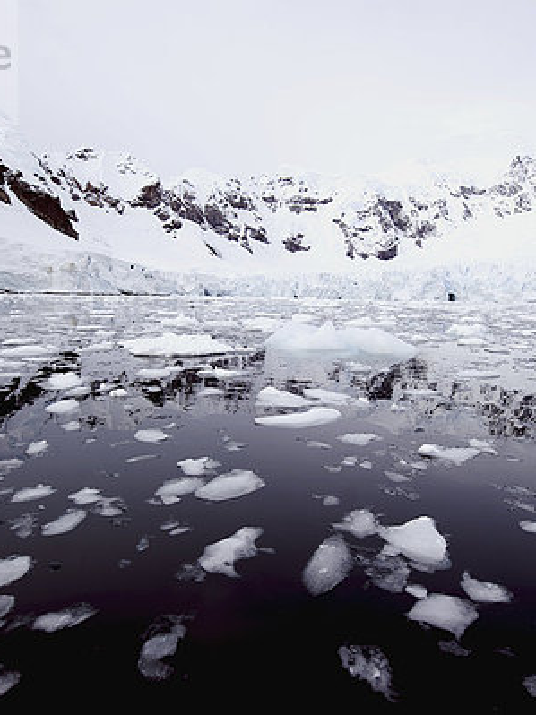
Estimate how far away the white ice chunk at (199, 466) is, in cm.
254.5
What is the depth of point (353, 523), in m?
1.99
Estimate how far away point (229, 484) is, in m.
2.30
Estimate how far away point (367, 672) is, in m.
1.24
